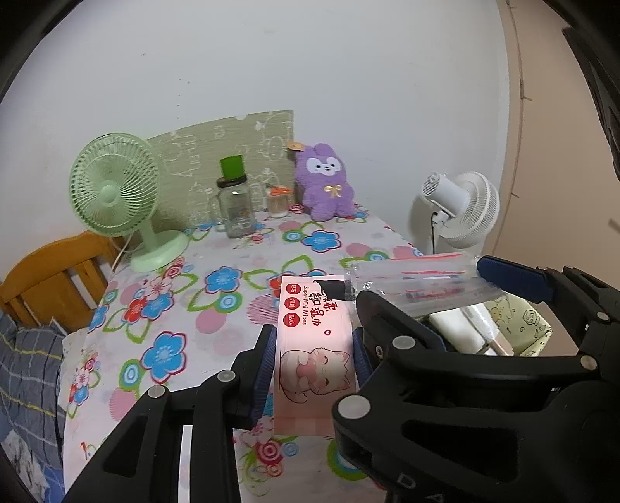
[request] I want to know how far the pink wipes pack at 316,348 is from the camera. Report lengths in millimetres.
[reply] 113 millimeters
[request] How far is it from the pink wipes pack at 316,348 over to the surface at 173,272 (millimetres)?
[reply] 449 millimeters
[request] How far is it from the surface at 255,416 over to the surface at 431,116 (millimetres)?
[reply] 940 millimeters
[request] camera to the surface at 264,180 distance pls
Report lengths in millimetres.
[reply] 625 millimeters
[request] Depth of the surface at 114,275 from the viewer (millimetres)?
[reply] 450 millimeters
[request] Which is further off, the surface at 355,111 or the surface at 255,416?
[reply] the surface at 355,111
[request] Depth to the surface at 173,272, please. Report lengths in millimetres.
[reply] 447 millimeters
